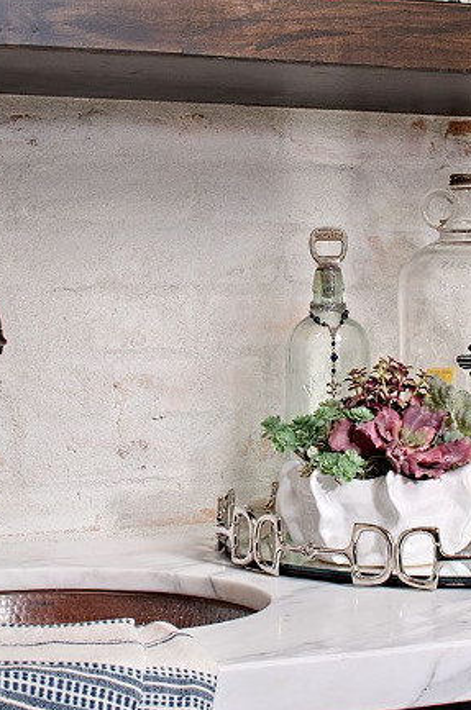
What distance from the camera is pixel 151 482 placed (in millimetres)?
1894

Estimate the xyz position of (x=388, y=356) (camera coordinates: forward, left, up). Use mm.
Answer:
(1981, -197, -2)

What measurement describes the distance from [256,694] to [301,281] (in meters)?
0.80

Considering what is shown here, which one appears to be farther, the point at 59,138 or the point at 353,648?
the point at 59,138

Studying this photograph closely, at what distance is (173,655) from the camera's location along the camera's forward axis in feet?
4.03

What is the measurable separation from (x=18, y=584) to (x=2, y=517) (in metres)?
0.18

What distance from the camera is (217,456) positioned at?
6.33 feet

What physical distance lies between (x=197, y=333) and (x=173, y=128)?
256 mm

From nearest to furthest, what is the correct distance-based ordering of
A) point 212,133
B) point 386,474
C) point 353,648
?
point 353,648, point 386,474, point 212,133

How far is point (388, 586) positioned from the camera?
157cm

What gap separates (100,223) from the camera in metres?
1.85

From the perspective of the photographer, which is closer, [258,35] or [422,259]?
[258,35]

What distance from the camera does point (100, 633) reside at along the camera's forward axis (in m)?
1.29

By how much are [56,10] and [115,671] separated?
64cm

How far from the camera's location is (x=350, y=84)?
68.7 inches

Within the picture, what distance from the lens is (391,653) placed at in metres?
1.30

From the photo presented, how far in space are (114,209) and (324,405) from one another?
0.39 meters

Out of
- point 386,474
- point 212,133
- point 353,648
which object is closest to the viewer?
point 353,648

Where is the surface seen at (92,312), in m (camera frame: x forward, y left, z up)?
(1.85, 0.17, 0.05)

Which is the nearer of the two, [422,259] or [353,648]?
[353,648]

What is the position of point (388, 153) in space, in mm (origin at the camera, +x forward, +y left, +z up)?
(2004, -201, 266)

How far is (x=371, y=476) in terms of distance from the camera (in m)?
1.61

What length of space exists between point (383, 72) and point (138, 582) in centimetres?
61
